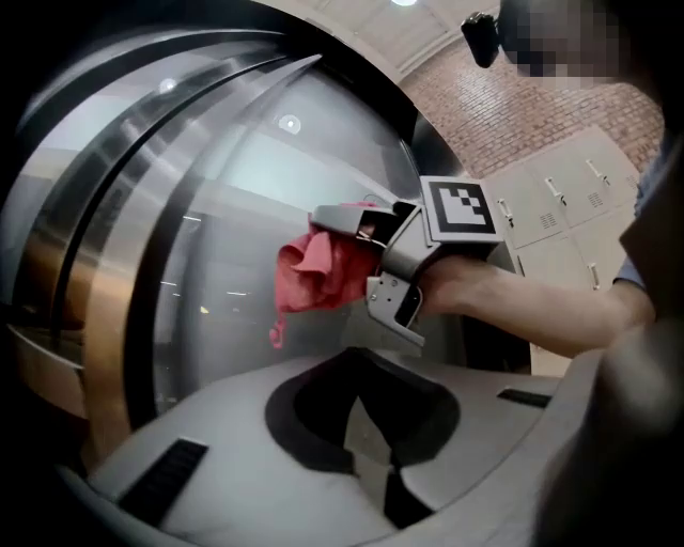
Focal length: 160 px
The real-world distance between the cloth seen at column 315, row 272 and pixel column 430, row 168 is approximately 93.6 cm.
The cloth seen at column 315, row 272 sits 14.7 cm from the camera.
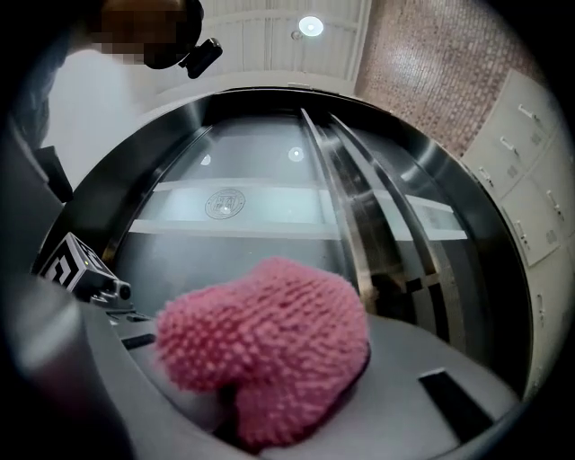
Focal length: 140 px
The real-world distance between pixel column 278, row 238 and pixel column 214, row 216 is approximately 20.6 cm.
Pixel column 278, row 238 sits 34.4 cm from the camera.
